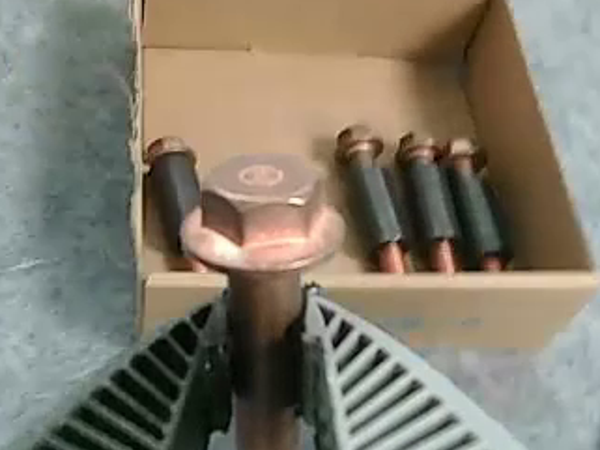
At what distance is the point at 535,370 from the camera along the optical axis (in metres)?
0.320

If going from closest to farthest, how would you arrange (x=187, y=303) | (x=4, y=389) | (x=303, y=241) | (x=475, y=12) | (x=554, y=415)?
1. (x=303, y=241)
2. (x=187, y=303)
3. (x=4, y=389)
4. (x=554, y=415)
5. (x=475, y=12)

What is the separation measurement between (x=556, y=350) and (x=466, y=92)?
0.408ft

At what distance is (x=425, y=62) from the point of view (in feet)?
1.295

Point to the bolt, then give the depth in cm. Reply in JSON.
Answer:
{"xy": [266, 226], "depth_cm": 10.7}

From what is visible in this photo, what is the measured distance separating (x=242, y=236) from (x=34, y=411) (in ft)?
0.636

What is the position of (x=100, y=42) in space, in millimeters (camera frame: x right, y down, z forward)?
(-89, -82, 372)

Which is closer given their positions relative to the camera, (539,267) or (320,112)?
(539,267)

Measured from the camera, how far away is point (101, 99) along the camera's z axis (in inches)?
13.94

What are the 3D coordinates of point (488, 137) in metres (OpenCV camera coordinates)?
(0.080, -0.037, 0.361)

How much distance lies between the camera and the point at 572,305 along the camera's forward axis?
29.3 cm

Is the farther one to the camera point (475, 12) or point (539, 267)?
point (475, 12)

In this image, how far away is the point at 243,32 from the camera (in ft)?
1.203

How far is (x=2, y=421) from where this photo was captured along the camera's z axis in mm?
271

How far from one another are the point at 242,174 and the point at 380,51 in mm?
287

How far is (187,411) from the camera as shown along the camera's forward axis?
10.8 centimetres

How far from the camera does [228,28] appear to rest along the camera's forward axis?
0.364 meters

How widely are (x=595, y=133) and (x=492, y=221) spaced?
9.6 centimetres
